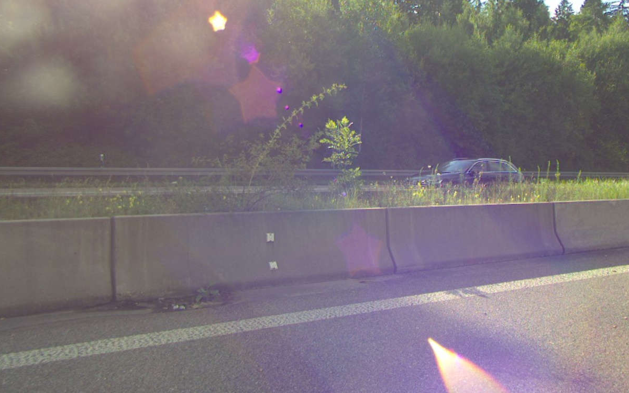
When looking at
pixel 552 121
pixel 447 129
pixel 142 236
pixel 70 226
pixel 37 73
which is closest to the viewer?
pixel 70 226

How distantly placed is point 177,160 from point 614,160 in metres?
40.0

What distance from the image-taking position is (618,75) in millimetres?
44038

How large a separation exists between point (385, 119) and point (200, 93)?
467 inches

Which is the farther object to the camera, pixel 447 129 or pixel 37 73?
pixel 447 129

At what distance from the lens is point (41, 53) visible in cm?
2378

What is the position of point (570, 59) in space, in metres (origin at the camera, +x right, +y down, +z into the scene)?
(20.70, -10.61, 40.63)

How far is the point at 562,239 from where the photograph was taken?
866 centimetres

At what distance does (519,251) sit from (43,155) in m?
22.8

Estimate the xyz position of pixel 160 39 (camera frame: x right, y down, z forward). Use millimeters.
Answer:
(-7370, -7256, 24398)

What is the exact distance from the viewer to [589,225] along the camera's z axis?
920 centimetres

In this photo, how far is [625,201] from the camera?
32.3ft

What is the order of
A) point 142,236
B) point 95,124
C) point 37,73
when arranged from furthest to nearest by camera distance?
point 95,124 → point 37,73 → point 142,236

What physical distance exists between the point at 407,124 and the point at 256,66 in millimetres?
10424

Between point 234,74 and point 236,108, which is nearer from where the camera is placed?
point 234,74

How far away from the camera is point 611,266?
24.1ft

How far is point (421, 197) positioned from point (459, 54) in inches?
1235

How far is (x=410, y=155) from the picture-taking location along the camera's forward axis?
114 ft

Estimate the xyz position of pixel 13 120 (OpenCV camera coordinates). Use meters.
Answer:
(-14.22, -3.51, 24.50)

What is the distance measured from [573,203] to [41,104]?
75.7 feet

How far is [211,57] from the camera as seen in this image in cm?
2590

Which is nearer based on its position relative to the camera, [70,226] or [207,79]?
[70,226]

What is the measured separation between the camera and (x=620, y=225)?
964 cm
